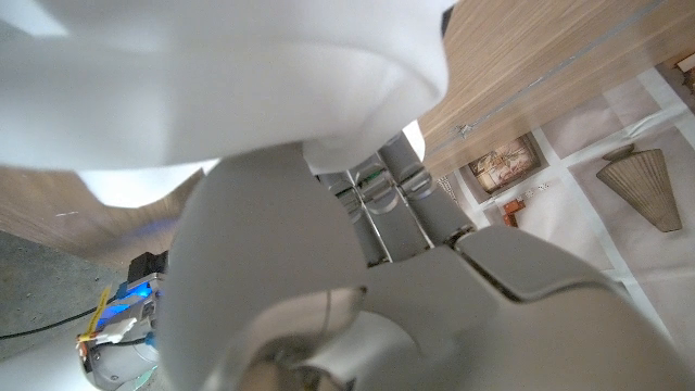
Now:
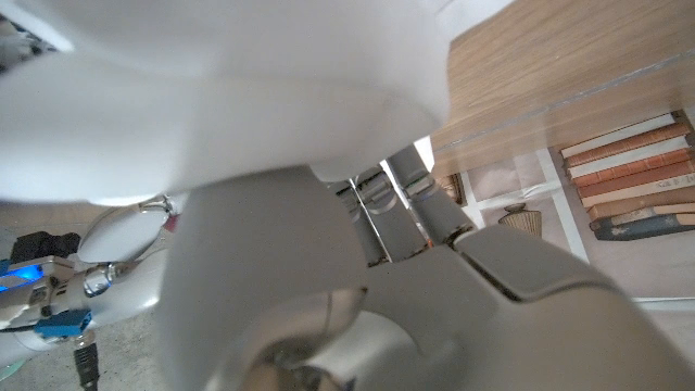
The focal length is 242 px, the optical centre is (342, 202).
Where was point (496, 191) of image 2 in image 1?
[587, 140]
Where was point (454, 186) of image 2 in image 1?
[526, 148]
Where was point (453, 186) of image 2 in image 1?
[524, 148]
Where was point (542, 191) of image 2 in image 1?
[658, 123]
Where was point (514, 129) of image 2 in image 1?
[611, 46]
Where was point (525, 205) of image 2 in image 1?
[633, 147]
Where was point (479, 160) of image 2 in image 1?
[554, 108]
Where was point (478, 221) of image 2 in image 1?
[567, 181]
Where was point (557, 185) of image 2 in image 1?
[681, 108]
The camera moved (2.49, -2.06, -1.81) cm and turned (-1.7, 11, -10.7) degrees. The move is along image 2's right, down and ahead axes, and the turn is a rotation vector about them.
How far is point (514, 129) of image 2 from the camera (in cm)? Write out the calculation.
In image 1: (611, 46)
Lens distortion: small, but non-square pixels can throw off triangulation
Depth ~ 31.9 cm
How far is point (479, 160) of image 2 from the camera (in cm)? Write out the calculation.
In image 1: (554, 108)
Lens distortion: small, but non-square pixels can throw off triangulation
Depth ~ 47.9 cm
